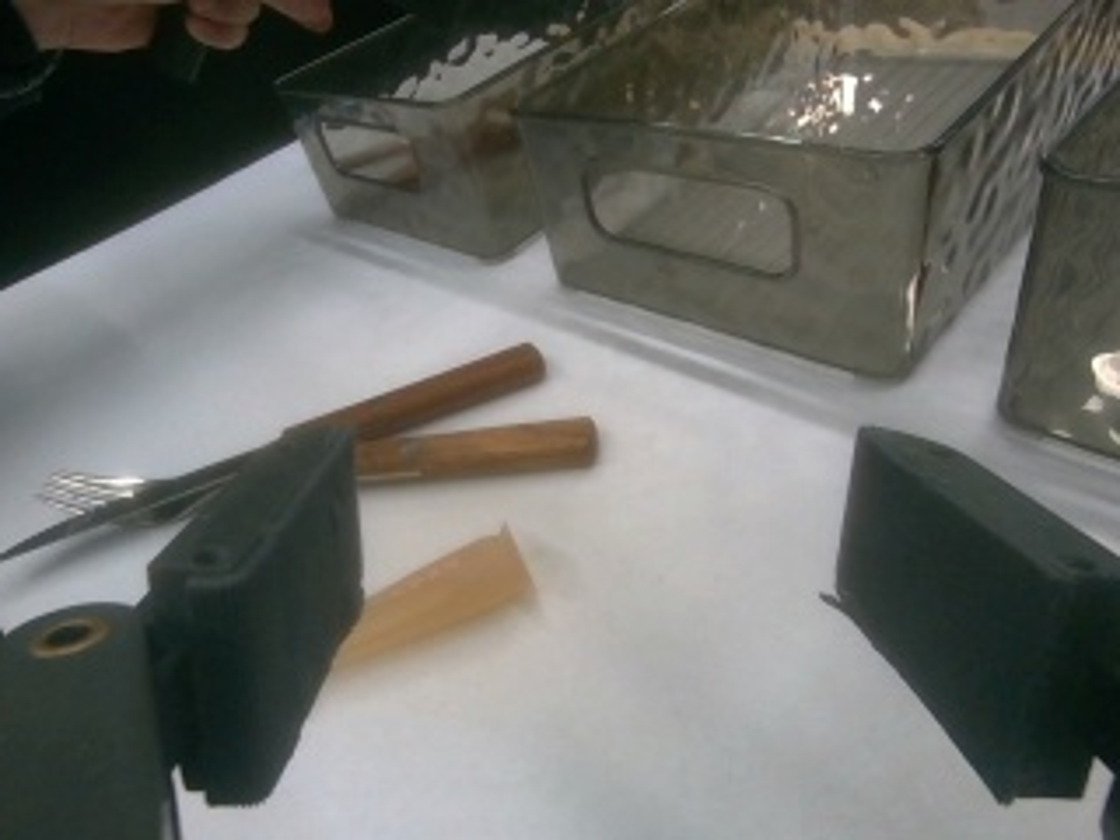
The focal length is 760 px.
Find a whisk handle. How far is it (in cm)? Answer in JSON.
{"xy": [449, 596], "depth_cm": 20.5}
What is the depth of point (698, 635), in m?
0.190
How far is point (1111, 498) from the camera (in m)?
0.190
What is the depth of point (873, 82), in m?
0.397
